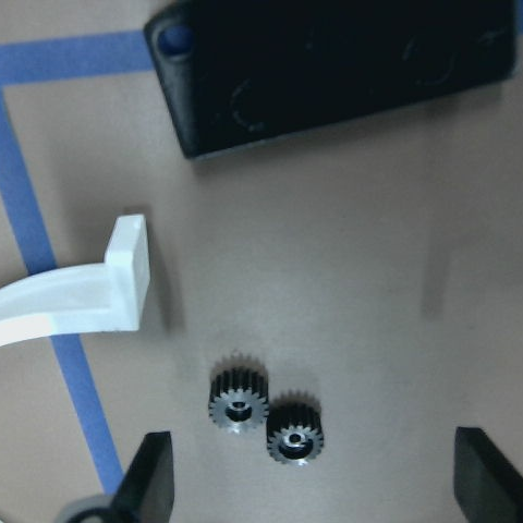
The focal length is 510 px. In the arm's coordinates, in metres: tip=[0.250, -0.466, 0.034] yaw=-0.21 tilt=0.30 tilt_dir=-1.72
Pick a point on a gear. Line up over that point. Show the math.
Gear: pixel (239, 403)
Spot straight below the gripper: (304, 387)
Gap right in the image ≈ -0.024 m
Gap up in the image ≈ -0.002 m
Image right, in the arm's axes = (cos(yaw), sin(yaw)) = (cos(-0.21), sin(-0.21)) = (0.978, -0.208)
Image up, in the arm's axes = (-sin(yaw), cos(yaw)) = (0.208, 0.978)
Move = gap right × image right + gap up × image up = -0.024 × (0.978, -0.208) + (-0.002) × (0.208, 0.978) = (-0.024, 0.003) m
Goal = tip + move = (0.250, -0.466) + (-0.024, 0.003) = (0.226, -0.463) m
Distance to move = √((-0.024)² + 0.003²) = 0.024 m
Lined up before moving (within 0.02 m)? 0.024 ≥ 0.02, so no
